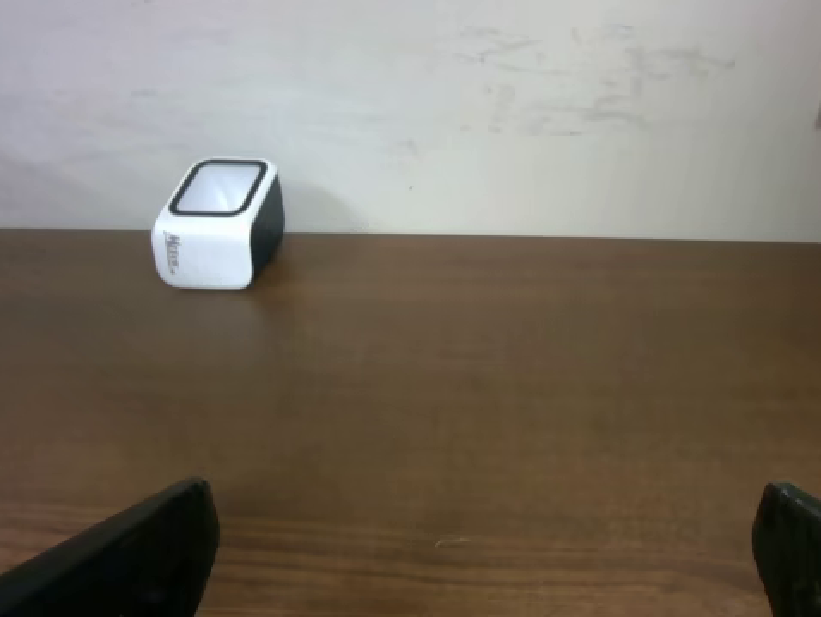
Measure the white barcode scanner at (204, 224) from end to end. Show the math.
Actual size ≈ 12.0 cm
Opposite edges: (155, 224), (284, 224)
Size in pixels = 284 - 155 = 129 px
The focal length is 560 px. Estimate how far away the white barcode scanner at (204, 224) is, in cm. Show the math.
Depth = focal length · actual size / size in pixels = 560 · 12.0 / 129 = 52.1 cm
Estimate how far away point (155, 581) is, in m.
0.08
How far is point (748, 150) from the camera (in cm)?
58.0
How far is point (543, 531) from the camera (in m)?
0.29
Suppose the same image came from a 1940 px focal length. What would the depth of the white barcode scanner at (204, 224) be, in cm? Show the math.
Depth = focal length · actual size / size in pixels = 1940 · 12.0 / 129 = 180.5 cm
